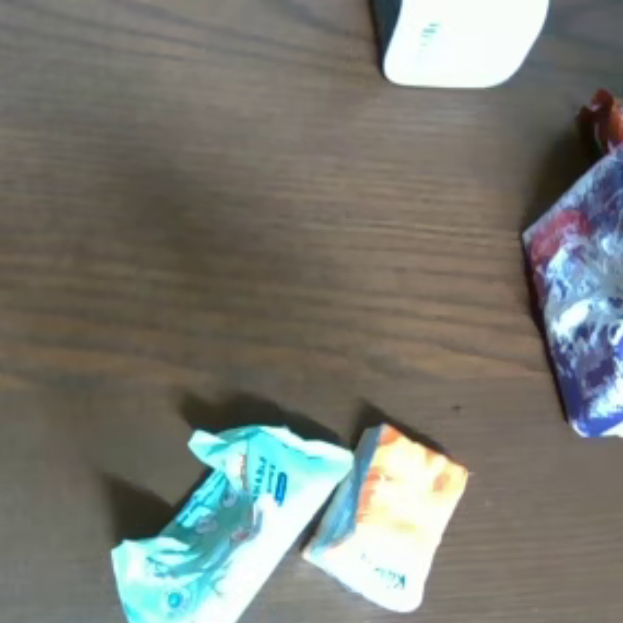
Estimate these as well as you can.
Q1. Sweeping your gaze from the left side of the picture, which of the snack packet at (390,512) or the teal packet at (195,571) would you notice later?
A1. the snack packet

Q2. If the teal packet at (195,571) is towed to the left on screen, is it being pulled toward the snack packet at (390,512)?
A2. no

